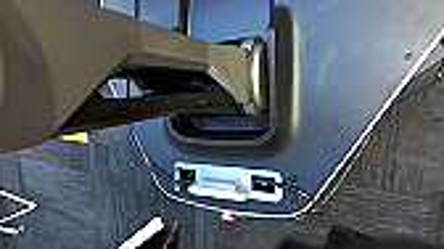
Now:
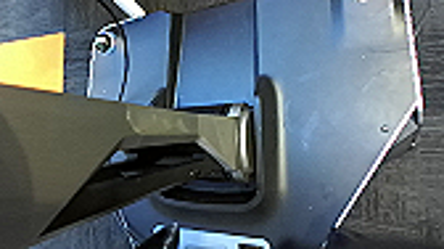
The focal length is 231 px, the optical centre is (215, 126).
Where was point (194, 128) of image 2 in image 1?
[204, 56]
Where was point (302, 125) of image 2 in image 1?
[318, 59]
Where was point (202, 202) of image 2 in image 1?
[216, 139]
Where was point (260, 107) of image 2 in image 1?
[274, 40]
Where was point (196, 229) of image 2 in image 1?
[213, 164]
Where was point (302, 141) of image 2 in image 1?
[318, 75]
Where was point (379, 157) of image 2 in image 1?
[398, 88]
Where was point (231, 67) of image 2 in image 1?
[244, 1]
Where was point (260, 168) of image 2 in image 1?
[273, 104]
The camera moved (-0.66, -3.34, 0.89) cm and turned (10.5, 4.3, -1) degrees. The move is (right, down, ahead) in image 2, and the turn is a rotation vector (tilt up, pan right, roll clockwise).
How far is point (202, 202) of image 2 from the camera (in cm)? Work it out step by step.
Match in image 1: (216, 139)
Lens distortion: small
With the camera's turn undone = (216, 139) rotated by (-10.5, -4.3, 1) degrees = (198, 182)
Shift in y = 182 − 202 = -20 px
Pixels from centre = 182 − 126 = 56 px
Depth = (focal length × move down − pixels from centre × move ahead) / shift = (231 × (-3.34) − 56 × 0.89) / (-20) = (-771.54 − 49.84) / (-20) = -821.38 / (-20) = 41.1 cm
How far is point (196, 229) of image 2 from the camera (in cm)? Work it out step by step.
Match in image 1: (213, 164)
Lens distortion: small
With the camera's turn undone = (213, 164) rotated by (-10.5, -4.3, 1) degrees = (194, 209)
Shift in y = 209 − 229 = -20 px
Pixels from centre = 209 − 126 = 83 px
Depth = (focal length × move down − pixels from centre × move ahead) / shift = (231 × (-3.34) − 83 × 0.89) / (-20) = (-771.54 − 73.87) / (-20) = -845.41 / (-20) = 42.3 cm
